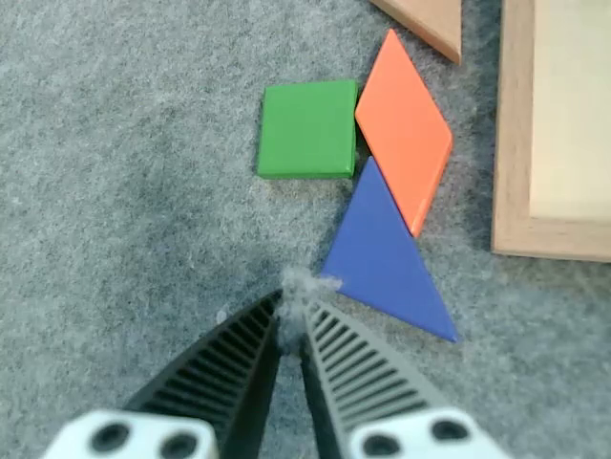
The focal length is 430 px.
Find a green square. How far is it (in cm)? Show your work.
Position in the image: (307, 130)
Edge pixels: (306, 82), (306, 178)
Span in pixels = 178 - 82 = 96 px
Actual span ≈ 3.6 cm
Distance from the camera = focal length · actual span / span in pixels = 430 · 3.6 / 96 = 16.1 cm
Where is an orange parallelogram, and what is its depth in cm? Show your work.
Position in the image: (406, 144)
Edge pixels: (369, 149), (441, 114)
Span in pixels = √((441 - 369)² + (149 - 114)²) = 80 px
Actual span ≈ 2.5 cm
Distance from the camera = focal length · actual span / span in pixels = 430 · 2.5 / 80 = 13.4 cm
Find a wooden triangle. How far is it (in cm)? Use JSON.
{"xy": [430, 23], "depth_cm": 14.8}
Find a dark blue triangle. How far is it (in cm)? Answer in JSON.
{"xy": [383, 259], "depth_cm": 13.8}
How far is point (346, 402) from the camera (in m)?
0.08
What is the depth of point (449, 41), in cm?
14.4
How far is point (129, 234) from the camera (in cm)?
18.7
